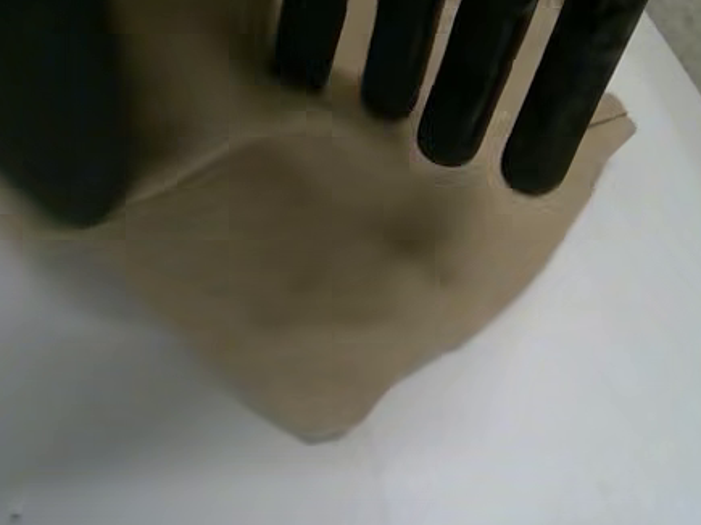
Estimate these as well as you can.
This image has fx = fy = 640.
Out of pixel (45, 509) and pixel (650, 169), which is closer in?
pixel (45, 509)
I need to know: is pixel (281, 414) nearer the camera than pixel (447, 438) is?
yes
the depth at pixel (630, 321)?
27.4 centimeters
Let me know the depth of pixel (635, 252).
31.5 centimeters
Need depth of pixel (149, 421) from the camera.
13.6 centimeters
